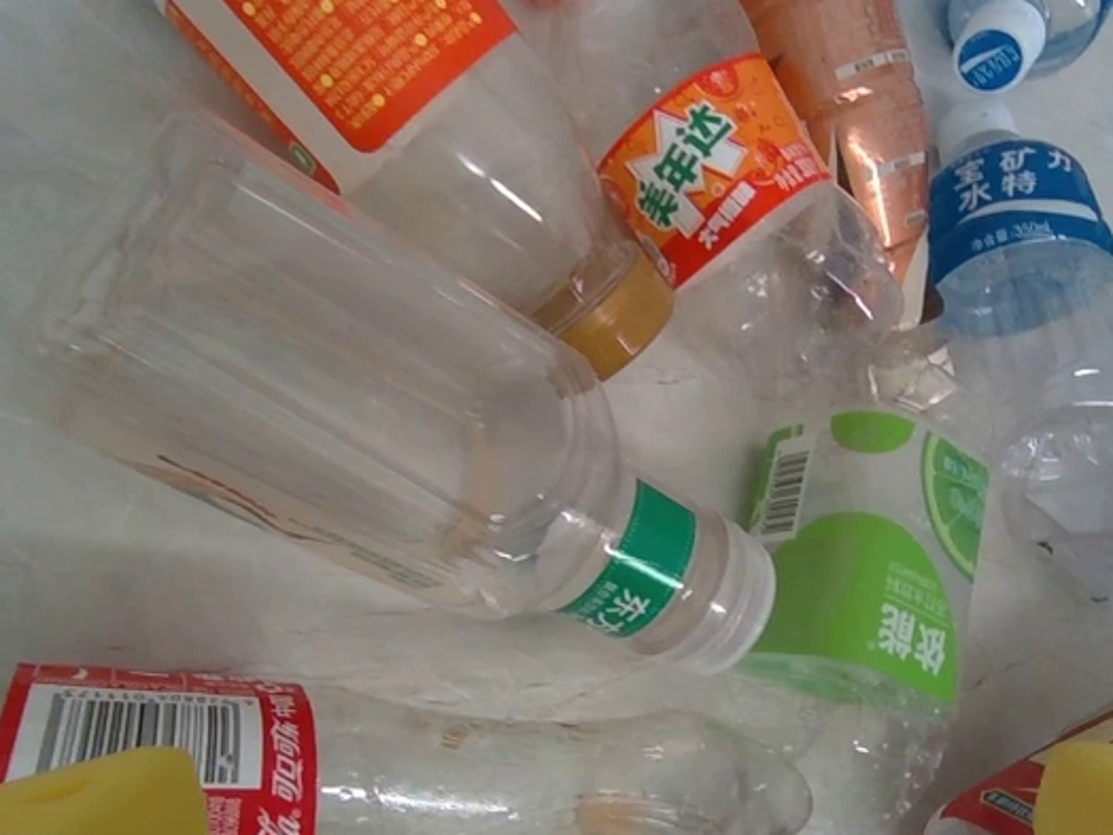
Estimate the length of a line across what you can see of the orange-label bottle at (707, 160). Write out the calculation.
Actual size ≈ 4.0 cm
Edges: (663, 100), (755, 225)
Size in pixels = √((755 − 663)² + (225 − 100)²) = 155 px
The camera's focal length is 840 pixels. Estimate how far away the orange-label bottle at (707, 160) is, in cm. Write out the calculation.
Distance from the camera = focal length × actual size / size in pixels = 840 × 4.0 / 155 = 21.7 cm
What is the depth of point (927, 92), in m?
0.36
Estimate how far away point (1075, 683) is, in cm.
35.4
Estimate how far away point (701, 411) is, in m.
0.26
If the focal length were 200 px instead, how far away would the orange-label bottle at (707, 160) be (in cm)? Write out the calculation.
Distance from the camera = focal length × actual size / size in pixels = 200 × 4.0 / 155 = 5.2 cm
